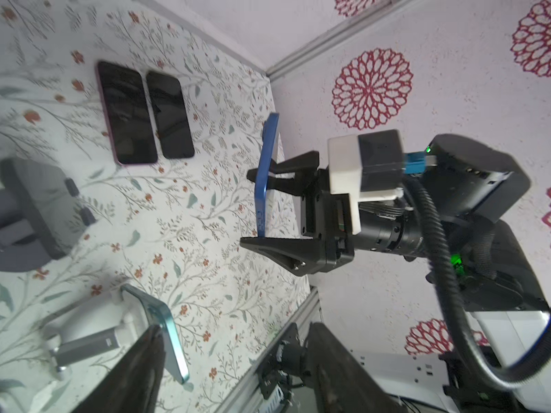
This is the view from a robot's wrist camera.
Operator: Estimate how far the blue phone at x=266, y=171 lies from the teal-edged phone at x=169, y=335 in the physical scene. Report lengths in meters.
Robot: approx 0.153 meters
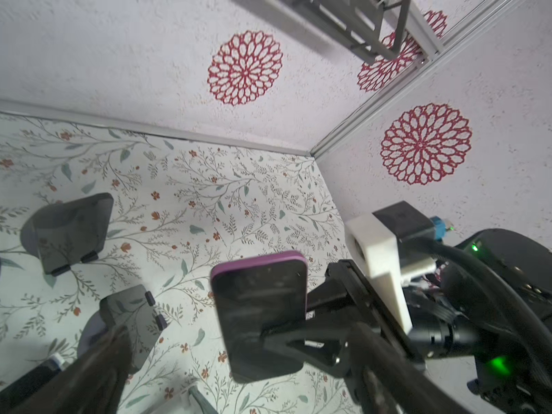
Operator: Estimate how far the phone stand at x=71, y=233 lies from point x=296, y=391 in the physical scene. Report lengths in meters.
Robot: approx 0.452 meters
